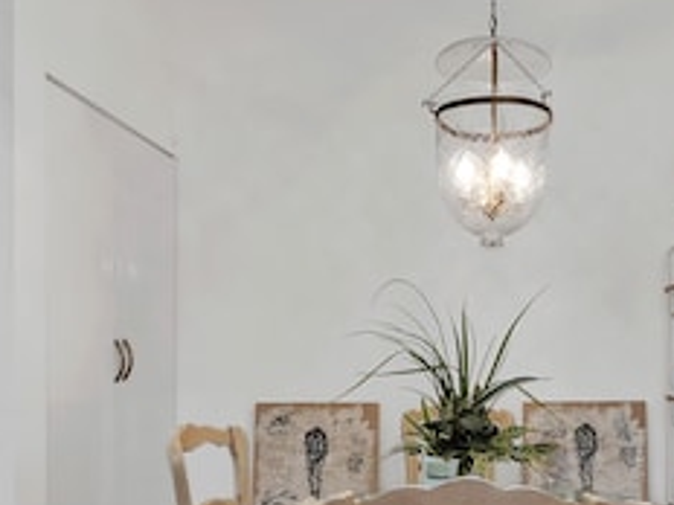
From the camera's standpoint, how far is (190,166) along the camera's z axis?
3735 mm

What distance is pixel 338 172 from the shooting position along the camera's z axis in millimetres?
3609

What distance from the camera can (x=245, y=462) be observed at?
2432 millimetres

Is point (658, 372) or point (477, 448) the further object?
point (658, 372)

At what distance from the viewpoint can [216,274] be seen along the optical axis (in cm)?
366

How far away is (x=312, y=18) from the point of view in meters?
3.72

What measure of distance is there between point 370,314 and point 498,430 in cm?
144

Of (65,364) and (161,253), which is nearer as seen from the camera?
(65,364)

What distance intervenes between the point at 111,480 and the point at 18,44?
1502 millimetres

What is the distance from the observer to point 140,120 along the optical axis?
11.3ft

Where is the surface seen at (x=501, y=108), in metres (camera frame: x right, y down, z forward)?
(0.52, -0.44, 2.52)

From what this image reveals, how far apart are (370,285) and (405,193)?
430mm

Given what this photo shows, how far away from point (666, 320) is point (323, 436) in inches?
61.0

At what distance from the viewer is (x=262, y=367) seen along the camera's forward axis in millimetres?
3573

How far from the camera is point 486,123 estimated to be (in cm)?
250

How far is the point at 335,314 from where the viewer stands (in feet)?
11.6

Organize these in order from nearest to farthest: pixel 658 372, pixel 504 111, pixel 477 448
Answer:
pixel 477 448, pixel 504 111, pixel 658 372

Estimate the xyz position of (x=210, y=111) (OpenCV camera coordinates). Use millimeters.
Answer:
(-510, -592, 3756)

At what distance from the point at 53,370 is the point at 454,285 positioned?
1582 millimetres

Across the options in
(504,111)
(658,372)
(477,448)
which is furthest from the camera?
(658,372)

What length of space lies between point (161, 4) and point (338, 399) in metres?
1.82

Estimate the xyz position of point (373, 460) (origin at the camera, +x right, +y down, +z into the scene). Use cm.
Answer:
(17, 88, 335)

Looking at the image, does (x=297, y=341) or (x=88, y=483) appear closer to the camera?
(x=88, y=483)
